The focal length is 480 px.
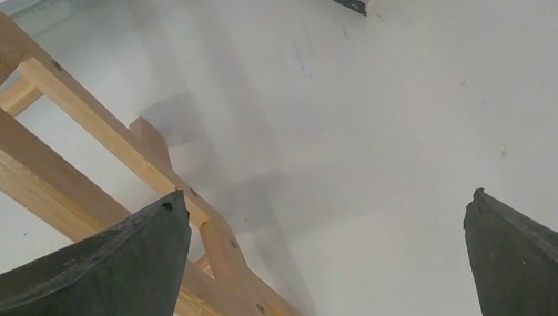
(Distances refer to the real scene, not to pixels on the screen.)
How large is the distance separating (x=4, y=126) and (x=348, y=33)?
0.28 m

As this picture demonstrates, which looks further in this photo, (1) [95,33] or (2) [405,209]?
(1) [95,33]

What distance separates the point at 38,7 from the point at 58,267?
0.39m

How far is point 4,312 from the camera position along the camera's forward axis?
6.9cm

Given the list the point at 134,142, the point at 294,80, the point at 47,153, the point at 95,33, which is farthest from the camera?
the point at 95,33

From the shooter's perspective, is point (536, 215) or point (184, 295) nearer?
point (184, 295)

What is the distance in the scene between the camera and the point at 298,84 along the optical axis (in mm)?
385

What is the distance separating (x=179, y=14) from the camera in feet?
1.38

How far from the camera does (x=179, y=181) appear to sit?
0.30 meters

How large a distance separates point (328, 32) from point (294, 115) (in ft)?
0.25

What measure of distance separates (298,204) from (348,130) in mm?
69

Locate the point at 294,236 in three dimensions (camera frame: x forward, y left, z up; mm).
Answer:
(360, -13, -59)

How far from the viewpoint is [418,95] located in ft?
1.19

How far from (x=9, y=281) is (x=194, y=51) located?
1.120 feet

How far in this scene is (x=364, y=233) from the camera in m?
0.35

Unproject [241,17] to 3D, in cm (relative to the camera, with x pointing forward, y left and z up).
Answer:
(40.9, 3.1, 12.0)

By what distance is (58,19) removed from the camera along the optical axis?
0.43 m

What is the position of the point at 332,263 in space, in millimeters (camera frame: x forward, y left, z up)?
(350, -40, -77)

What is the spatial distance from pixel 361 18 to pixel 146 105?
0.625 ft

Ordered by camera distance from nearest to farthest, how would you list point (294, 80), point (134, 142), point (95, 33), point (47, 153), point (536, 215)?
point (47, 153) < point (134, 142) < point (536, 215) < point (294, 80) < point (95, 33)

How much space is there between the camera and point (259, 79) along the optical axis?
0.39 metres

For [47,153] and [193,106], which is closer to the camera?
[47,153]

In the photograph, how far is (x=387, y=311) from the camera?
336mm
